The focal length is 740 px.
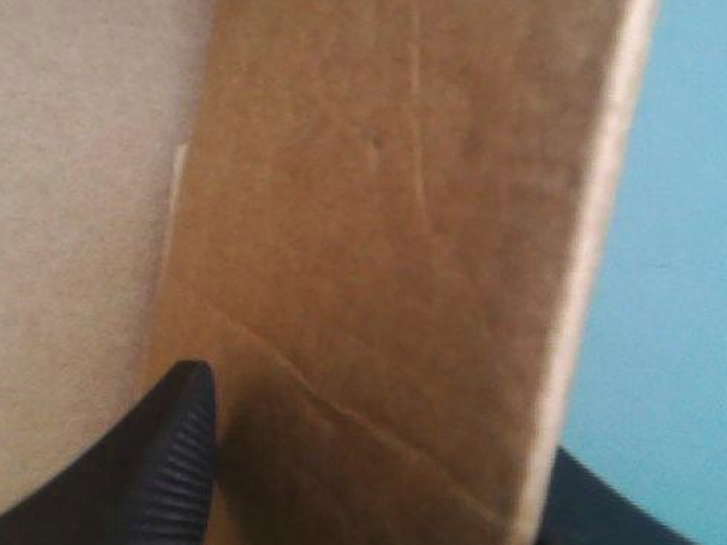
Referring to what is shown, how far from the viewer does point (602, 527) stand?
3.08 inches

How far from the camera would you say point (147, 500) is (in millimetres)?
82

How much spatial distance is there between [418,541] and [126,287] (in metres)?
0.11

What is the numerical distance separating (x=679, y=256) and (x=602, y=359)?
1.20 inches

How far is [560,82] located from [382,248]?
0.101 feet

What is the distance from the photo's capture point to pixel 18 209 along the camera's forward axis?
171 mm

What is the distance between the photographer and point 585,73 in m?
0.07

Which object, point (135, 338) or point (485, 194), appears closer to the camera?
point (485, 194)

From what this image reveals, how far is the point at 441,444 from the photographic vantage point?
0.09 meters

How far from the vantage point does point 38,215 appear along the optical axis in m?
0.17

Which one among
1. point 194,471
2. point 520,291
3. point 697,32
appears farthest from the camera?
point 697,32

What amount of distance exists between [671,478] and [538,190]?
5.42 inches

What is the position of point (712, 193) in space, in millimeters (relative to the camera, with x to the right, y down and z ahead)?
(82, -19, 179)

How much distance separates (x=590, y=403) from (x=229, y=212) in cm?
10.1

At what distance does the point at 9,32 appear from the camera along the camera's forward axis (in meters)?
0.17

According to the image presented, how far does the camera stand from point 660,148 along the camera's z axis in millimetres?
177

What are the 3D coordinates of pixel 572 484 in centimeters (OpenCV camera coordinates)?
(2.3, 2.4, 8.7)

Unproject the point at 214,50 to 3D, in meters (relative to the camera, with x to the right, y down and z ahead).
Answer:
(-0.033, -0.050, 0.160)

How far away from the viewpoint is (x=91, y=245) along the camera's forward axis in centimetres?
17.3

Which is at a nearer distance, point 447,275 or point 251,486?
point 447,275

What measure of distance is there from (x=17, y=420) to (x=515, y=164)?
0.486ft

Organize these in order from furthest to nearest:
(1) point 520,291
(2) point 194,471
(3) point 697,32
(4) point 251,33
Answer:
(3) point 697,32 → (4) point 251,33 → (2) point 194,471 → (1) point 520,291

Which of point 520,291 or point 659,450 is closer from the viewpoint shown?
point 520,291
